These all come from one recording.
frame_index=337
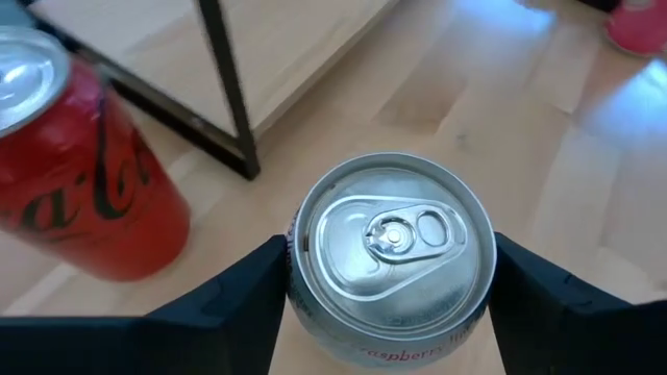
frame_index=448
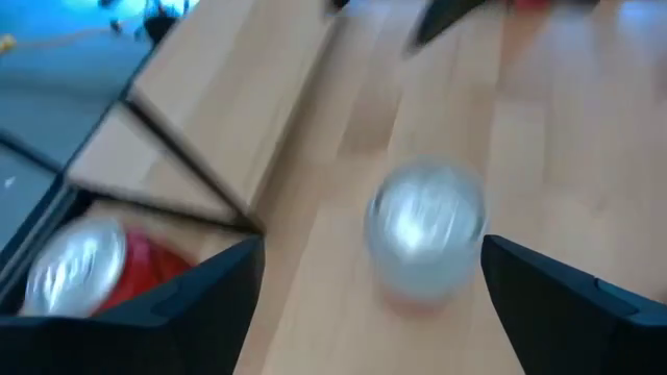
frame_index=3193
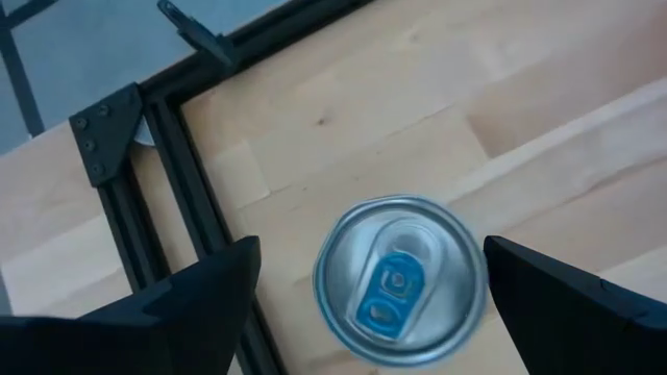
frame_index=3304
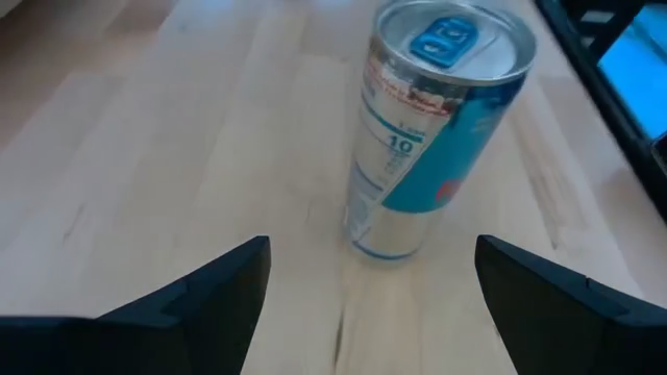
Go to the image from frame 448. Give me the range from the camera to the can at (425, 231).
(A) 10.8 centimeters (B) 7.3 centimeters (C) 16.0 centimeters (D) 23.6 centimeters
(C) 16.0 centimeters
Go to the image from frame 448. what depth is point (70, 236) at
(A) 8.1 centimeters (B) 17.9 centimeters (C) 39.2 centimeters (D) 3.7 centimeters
(B) 17.9 centimeters
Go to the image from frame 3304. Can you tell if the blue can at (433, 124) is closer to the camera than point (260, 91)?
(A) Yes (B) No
(A) Yes
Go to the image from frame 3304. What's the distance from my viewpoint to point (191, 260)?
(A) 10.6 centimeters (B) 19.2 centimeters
(B) 19.2 centimeters
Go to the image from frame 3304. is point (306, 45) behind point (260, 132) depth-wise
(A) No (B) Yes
(B) Yes
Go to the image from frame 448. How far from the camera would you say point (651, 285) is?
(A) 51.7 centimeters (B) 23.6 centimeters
(B) 23.6 centimeters
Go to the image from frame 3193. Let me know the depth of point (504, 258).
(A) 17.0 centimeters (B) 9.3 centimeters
(B) 9.3 centimeters
